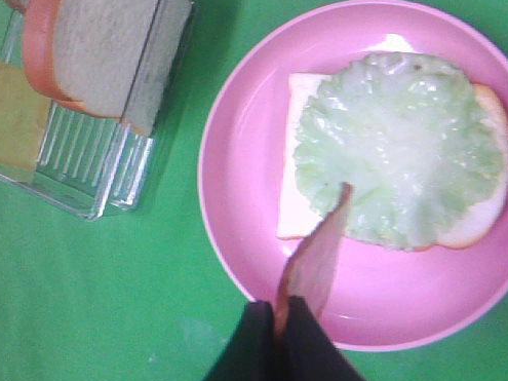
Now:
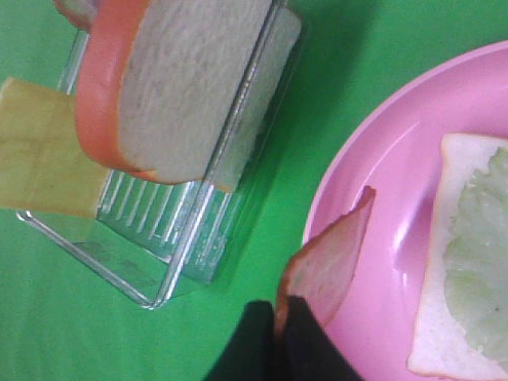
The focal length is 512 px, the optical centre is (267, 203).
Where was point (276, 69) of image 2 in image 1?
[175, 36]
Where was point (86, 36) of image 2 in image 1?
[20, 15]
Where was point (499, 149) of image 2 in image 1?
[322, 80]
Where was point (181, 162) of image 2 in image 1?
[102, 100]
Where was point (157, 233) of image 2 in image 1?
[89, 177]
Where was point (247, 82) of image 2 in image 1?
[150, 43]
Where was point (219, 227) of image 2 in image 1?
[139, 164]
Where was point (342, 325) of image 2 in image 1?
[231, 218]
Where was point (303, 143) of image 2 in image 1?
[200, 93]
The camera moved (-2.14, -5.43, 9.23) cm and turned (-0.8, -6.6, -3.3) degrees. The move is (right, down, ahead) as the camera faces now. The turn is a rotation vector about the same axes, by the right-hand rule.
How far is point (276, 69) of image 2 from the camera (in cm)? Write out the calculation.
Same point in image 1: (175, 36)
Lens distortion: small
With the camera's turn undone = (175, 36) rotated by (0.8, 6.6, 3.3) degrees = (244, 27)
Parallax in y = 27 − 69 = -42 px
Pixels from centre = 27 − 203 = -176 px
Depth = (focal length × move down − pixels from centre × move ahead) ÷ parallax = (512 × (-5.43) − (-176) × 9.23) ÷ (-42) = (-2780.16 − (-1624.48)) ÷ (-42) = -1155.68 ÷ (-42) = 27.5 cm
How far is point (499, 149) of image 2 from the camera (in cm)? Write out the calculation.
Same point in image 1: (322, 80)
Lens distortion: small
With the camera's turn undone = (322, 80) rotated by (0.8, 6.6, 3.3) degrees = (390, 75)
Parallax in x = 390 − 499 = -109 px
Pixels from centre = 390 − 267 = 123 px
Depth = (focal length × move right − pixels from centre × move ahead) ÷ parallax = (512 × (-2.14) − 123 × 9.23) ÷ (-109) = (-1095.68 − 1135.29) ÷ (-109) = -2230.97 ÷ (-109) = 20.5 cm
